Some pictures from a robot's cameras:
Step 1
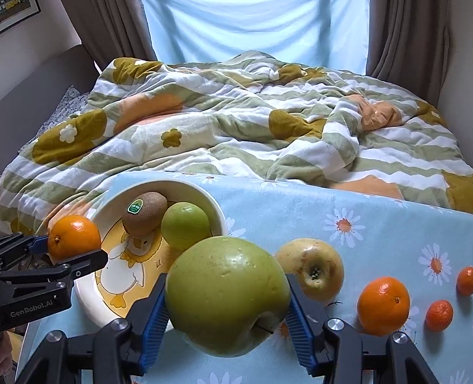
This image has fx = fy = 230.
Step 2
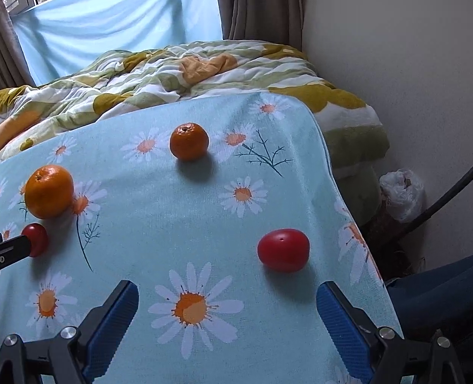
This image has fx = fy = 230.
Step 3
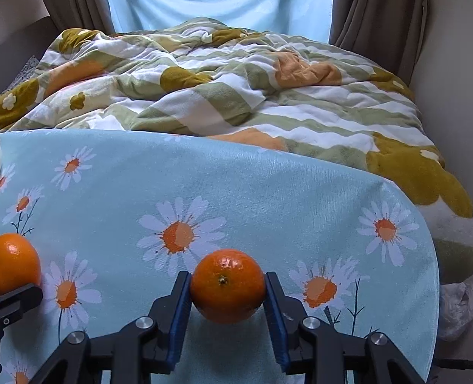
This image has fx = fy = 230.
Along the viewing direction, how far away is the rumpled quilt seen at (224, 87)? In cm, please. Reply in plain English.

The estimated depth of the rumpled quilt seen at (224, 87) from the camera is 46.9 centimeters.

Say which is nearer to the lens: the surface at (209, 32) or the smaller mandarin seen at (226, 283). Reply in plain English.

In the depth comparison of the surface at (209, 32) and the smaller mandarin seen at (226, 283), the closer one is the smaller mandarin seen at (226, 283).

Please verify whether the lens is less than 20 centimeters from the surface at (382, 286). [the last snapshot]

Yes.

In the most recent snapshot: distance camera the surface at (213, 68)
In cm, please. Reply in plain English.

The estimated depth of the surface at (213, 68) from the camera is 67.0 centimeters.

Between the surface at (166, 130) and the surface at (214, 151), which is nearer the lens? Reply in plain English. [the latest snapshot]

Of the surface at (166, 130) and the surface at (214, 151), the one nearer the lens is the surface at (214, 151).

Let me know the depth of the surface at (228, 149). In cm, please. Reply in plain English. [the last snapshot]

Along the camera's viewing axis, the surface at (228, 149) is 19.5 centimeters out.

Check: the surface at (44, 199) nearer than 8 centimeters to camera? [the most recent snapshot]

No.

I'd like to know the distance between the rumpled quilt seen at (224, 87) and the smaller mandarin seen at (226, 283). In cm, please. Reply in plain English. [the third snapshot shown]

The Euclidean distance from the rumpled quilt seen at (224, 87) to the smaller mandarin seen at (226, 283) measures 46.2 centimeters.

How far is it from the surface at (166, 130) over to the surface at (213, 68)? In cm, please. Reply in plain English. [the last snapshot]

From the surface at (166, 130) to the surface at (213, 68) it is 37.5 centimeters.

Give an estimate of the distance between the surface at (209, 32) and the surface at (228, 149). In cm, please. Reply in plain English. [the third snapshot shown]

The surface at (209, 32) and the surface at (228, 149) are 91.5 centimeters apart.

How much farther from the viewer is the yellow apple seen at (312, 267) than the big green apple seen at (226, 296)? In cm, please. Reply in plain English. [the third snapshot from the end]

Taking the big green apple seen at (226, 296) as the reference, the yellow apple seen at (312, 267) is farther away by 10.3 centimeters.

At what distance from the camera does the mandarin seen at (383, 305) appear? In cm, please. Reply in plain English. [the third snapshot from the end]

Along the camera's viewing axis, the mandarin seen at (383, 305) is 15.6 centimeters out.

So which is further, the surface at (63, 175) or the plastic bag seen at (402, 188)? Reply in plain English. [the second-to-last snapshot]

Ranking the surface at (63, 175) and the plastic bag seen at (402, 188) by depth, the farther comes out as the plastic bag seen at (402, 188).

